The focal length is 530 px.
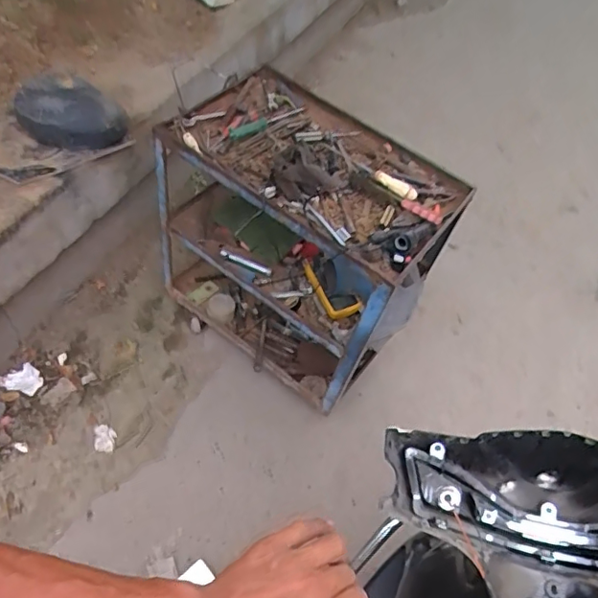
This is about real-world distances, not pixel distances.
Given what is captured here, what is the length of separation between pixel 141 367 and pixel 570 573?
50.08 inches

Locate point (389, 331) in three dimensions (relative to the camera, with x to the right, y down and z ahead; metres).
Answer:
(0.229, 0.081, 1.347)

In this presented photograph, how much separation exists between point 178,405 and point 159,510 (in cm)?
28.6

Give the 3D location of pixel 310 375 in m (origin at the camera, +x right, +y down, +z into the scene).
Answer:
(0.033, 0.229, 1.598)

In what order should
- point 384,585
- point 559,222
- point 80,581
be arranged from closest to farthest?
point 80,581 → point 384,585 → point 559,222

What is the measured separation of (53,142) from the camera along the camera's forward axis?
1.462 m

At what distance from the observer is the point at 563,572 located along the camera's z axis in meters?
0.670

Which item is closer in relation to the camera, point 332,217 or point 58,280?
point 332,217

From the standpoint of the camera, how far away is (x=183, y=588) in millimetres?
372

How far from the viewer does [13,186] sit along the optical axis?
136.6 centimetres

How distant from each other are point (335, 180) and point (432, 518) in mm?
770

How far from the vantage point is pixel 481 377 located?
202.4cm

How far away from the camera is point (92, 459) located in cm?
148.6

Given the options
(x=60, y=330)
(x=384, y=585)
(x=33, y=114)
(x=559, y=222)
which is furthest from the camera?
(x=559, y=222)

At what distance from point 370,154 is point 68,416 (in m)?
1.113

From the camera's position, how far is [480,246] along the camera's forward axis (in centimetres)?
205.4

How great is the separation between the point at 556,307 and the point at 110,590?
6.647 ft

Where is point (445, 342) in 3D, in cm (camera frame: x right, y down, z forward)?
(51.3, 15.3, 187.2)

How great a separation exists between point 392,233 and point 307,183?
0.709 ft

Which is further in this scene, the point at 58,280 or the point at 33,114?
the point at 58,280

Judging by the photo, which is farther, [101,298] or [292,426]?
[101,298]

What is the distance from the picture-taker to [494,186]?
7.216 ft

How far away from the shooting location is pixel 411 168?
4.264 feet
